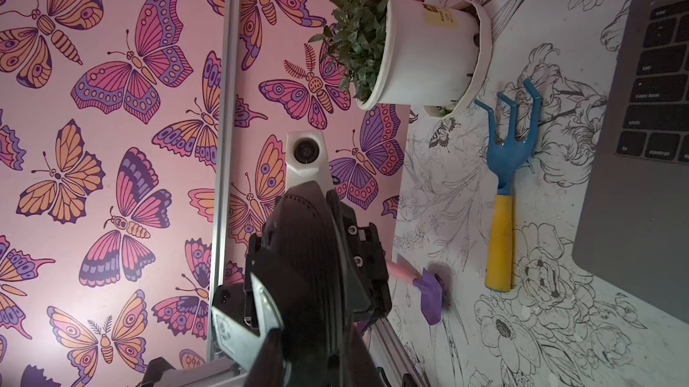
Input: With 0.1 m more along my pointing direction, would I still be short of the blue hand fork?
Output: Yep
Input: Measure the sideways offset of the blue hand fork from the jaws.
Output: It's 0.226 m to the right.
